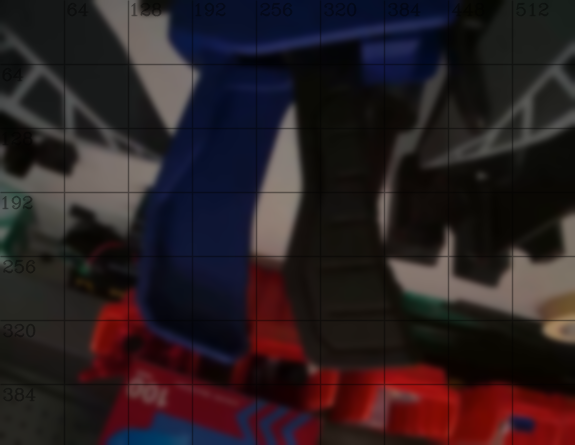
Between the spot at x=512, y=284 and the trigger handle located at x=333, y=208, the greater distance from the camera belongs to the spot at x=512, y=284.
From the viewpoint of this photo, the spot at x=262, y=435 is 28.0 cm away.
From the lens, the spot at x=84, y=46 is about 7.0 cm away.
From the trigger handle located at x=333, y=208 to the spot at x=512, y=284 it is 34.6 cm.
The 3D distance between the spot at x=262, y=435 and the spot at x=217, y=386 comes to 5.8 cm.
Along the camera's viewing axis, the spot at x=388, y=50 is 8.4 cm out.
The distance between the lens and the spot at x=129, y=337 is 30.8 cm.
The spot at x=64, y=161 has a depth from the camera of 29.5 cm.
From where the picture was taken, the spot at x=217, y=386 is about 29.7 cm away.
